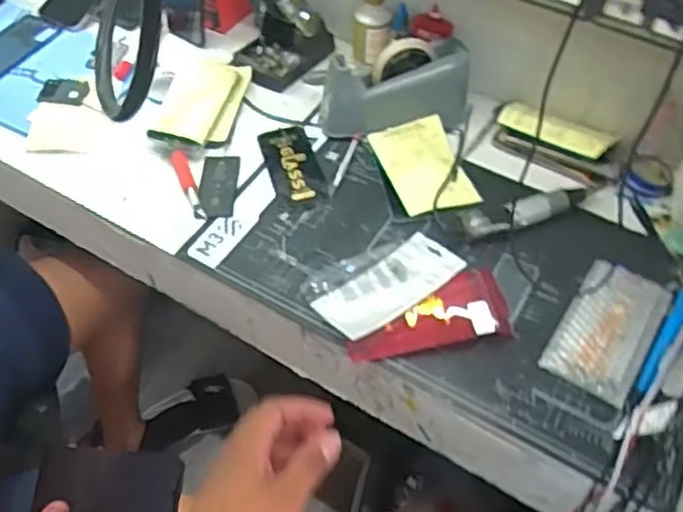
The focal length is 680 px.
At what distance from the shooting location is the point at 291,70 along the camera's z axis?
3.288 ft

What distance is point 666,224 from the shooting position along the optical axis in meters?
0.856

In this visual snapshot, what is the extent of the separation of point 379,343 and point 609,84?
46.7 cm

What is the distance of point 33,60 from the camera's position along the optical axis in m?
0.994

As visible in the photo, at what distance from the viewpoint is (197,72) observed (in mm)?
954

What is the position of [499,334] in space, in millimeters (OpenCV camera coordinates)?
(173, 86, 747)

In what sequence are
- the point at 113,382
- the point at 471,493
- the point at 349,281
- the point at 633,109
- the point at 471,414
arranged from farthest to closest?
the point at 471,493 → the point at 113,382 → the point at 633,109 → the point at 349,281 → the point at 471,414

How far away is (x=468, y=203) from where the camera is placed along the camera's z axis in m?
0.855

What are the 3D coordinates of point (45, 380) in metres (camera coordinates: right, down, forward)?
(-0.455, 0.191, 1.045)

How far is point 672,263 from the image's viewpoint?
0.793 metres

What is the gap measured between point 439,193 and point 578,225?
0.175 meters

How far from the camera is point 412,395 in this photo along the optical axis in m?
0.734

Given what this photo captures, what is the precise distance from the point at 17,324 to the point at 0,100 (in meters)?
0.340

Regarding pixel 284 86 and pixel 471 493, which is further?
pixel 471 493

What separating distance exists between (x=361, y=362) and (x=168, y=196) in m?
0.322

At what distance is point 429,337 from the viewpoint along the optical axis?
2.410ft

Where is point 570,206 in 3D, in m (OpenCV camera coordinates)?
(0.280, -0.061, 0.832)

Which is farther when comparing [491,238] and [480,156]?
[480,156]

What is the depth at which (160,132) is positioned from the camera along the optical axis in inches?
35.02

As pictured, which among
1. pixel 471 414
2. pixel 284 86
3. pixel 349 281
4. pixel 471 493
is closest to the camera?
pixel 471 414

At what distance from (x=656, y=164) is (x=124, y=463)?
3.118 feet

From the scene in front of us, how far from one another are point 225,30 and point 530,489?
30.25 inches

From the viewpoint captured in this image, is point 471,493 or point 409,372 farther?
point 471,493
